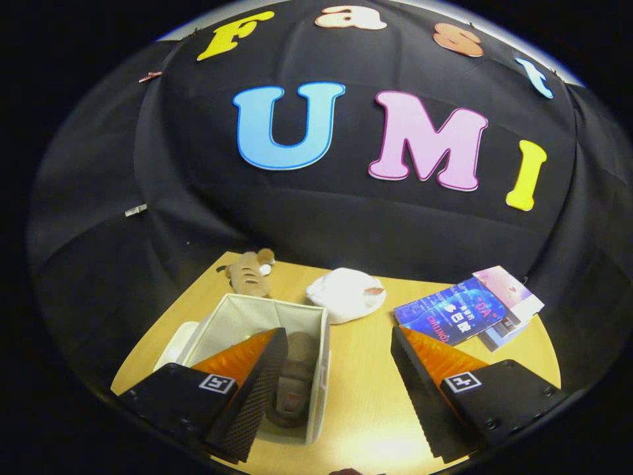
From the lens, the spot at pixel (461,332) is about thirty-six centimetres away.
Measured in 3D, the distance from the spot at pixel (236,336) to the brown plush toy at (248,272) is twenty-five centimetres.
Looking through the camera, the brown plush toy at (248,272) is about fifty-nine centimetres away.
